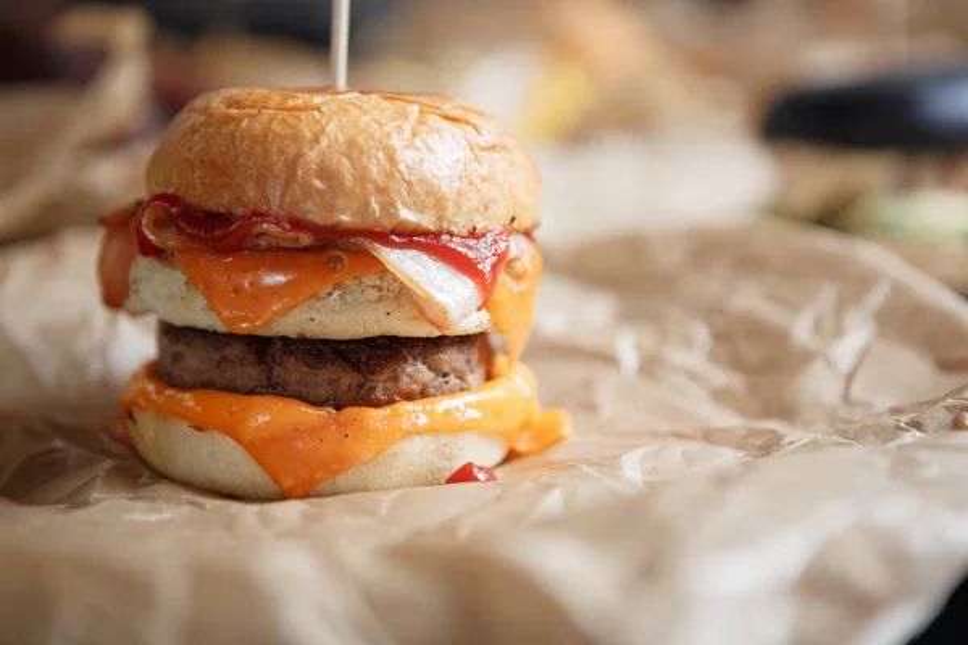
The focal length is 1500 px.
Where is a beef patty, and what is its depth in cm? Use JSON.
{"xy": [323, 365], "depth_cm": 39.3}
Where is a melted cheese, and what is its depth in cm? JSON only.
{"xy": [350, 429], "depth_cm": 38.6}
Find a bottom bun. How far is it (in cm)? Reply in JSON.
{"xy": [255, 482], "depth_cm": 38.9}
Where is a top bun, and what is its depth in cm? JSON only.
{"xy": [347, 160], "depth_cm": 37.7}
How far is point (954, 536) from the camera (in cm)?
33.0
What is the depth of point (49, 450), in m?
0.43
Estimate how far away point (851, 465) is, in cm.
35.0
